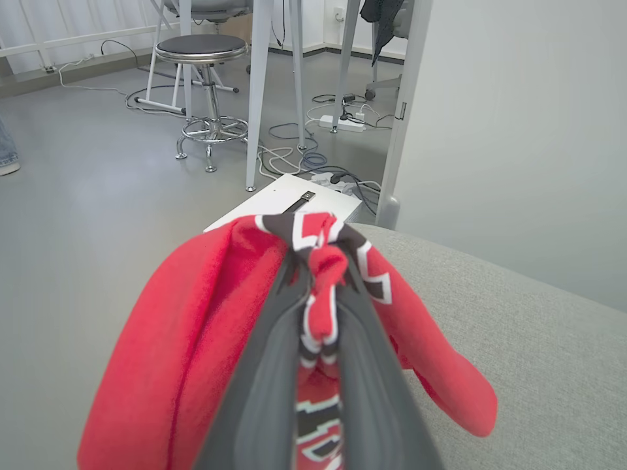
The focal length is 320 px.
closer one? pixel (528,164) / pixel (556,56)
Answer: Pixel (556,56), by the look of it.
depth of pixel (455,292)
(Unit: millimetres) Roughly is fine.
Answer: Close to 373 mm.
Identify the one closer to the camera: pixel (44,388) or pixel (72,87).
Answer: Pixel (44,388) is nearer the lens.
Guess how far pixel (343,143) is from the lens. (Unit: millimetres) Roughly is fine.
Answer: I'd say 1501 mm.
